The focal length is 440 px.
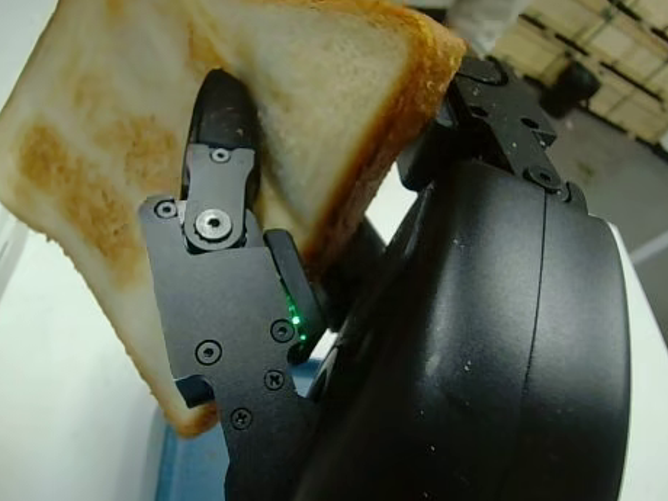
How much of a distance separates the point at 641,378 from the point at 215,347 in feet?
1.80

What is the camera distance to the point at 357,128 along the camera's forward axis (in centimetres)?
9.1

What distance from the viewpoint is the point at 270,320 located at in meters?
0.07

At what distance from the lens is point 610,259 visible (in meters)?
0.08

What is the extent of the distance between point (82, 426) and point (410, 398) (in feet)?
0.68

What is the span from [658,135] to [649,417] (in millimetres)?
3456

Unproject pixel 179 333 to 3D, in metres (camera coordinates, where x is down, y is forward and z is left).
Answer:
(0.014, 0.071, 0.026)

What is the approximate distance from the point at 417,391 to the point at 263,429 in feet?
0.09

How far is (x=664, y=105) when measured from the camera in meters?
2.97

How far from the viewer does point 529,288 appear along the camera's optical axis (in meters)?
0.07

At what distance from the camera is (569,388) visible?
61 mm

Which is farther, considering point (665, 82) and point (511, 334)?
point (665, 82)

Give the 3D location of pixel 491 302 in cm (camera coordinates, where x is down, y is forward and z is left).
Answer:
(0.8, 6.5, -2.3)

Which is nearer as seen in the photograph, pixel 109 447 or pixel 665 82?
pixel 109 447

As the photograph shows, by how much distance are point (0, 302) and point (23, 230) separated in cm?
4.6

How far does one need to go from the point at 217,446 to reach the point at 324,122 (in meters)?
0.19

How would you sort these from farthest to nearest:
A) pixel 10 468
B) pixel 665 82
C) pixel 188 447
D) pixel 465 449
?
pixel 665 82 → pixel 188 447 → pixel 10 468 → pixel 465 449

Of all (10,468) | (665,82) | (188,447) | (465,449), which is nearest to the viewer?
(465,449)

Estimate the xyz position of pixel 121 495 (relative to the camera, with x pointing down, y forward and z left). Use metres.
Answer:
(0.114, 0.194, 0.098)

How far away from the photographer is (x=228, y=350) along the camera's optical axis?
0.233ft

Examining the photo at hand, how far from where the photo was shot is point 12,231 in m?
0.24

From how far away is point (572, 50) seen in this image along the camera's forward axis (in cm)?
272.9

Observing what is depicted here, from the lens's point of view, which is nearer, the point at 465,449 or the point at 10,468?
the point at 465,449
